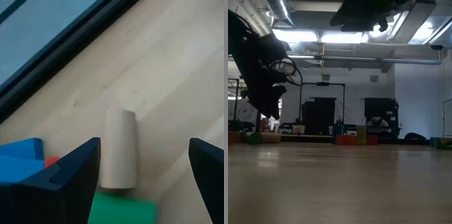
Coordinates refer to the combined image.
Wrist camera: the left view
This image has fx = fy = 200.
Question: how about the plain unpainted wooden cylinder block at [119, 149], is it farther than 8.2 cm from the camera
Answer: yes

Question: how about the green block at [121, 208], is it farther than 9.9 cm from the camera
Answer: yes

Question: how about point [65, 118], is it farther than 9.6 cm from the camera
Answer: yes

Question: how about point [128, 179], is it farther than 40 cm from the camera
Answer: no

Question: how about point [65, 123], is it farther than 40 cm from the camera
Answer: no

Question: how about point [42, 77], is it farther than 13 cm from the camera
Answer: yes

